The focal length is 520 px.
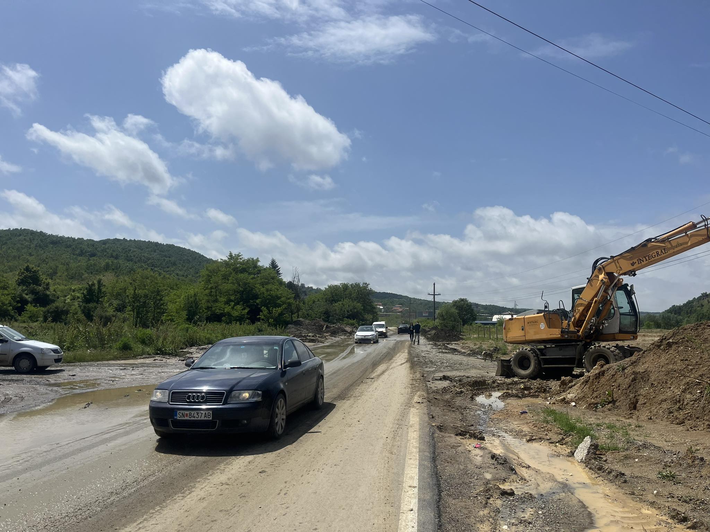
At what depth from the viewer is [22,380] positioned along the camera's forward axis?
15.5m

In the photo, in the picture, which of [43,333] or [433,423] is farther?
[43,333]

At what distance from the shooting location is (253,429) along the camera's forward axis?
729 centimetres

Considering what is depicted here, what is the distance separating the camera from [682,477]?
227 inches

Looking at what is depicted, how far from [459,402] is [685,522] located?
7.82 meters

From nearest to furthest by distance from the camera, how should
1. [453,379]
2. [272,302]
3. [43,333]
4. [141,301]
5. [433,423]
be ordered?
[433,423] < [453,379] < [43,333] < [141,301] < [272,302]

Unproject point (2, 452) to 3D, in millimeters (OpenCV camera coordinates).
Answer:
(-4804, 2550, 7055)

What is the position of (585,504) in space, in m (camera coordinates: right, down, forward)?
(2.31, 2.39, 5.19)

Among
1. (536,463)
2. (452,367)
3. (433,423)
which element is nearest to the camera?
(536,463)

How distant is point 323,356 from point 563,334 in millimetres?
14953

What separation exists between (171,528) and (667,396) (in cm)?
908

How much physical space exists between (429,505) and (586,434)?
4.35 meters

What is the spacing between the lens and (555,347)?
1862 cm

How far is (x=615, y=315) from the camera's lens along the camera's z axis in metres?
17.8

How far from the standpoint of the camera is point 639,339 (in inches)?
1564

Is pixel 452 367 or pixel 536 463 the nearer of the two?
pixel 536 463

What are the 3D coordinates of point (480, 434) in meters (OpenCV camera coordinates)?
(2.05, 2.77, 8.48)

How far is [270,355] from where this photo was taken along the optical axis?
8.92 m

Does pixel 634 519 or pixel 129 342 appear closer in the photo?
pixel 634 519

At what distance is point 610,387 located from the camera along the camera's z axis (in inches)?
437

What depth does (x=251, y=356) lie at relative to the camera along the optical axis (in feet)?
29.2

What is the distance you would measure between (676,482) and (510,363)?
13.9 metres

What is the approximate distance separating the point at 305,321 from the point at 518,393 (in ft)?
187
